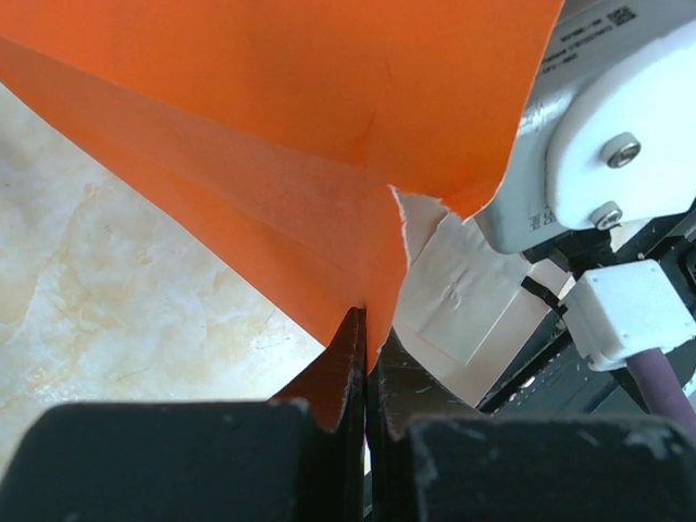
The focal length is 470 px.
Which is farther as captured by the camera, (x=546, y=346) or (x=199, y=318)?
(x=546, y=346)

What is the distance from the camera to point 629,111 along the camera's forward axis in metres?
0.067

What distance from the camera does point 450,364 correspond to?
362 mm

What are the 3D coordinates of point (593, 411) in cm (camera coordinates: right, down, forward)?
(21.3, 13.1, 39.6)

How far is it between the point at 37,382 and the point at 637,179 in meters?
0.326

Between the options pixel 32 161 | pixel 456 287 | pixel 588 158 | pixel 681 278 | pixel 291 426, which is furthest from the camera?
pixel 681 278

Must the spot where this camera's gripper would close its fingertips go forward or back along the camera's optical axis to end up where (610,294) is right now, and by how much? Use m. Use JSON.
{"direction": "back", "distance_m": 0.055}

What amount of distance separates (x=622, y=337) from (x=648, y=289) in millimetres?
13

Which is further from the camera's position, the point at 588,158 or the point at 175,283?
the point at 175,283

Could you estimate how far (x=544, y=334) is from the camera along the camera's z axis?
38.8cm

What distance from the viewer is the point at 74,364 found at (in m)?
0.292

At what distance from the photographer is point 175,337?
0.307 metres

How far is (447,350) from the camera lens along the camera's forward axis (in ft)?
1.184

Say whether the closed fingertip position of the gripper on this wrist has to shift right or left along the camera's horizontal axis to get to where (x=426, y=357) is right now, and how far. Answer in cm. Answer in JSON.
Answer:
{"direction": "right", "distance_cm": 5.4}

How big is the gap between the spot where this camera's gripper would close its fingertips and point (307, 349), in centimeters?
19.0

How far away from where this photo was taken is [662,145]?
74 millimetres

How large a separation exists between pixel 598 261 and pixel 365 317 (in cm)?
6.1

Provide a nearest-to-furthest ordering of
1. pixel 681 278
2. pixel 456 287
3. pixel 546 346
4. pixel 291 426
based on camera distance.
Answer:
pixel 291 426, pixel 456 287, pixel 546 346, pixel 681 278

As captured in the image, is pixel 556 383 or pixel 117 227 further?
pixel 556 383

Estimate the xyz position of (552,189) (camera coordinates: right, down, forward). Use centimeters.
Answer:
(3.5, -1.2, 7.9)

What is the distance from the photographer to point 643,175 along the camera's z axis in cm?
7.9

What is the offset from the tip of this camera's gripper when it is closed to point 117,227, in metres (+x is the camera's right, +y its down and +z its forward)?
(-0.148, -0.040, 0.146)

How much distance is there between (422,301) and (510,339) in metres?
0.086

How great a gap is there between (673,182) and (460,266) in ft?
0.917

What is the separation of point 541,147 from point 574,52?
15mm

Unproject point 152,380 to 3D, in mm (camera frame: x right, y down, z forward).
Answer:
(-124, 76, 304)

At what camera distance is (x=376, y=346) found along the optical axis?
0.361 feet
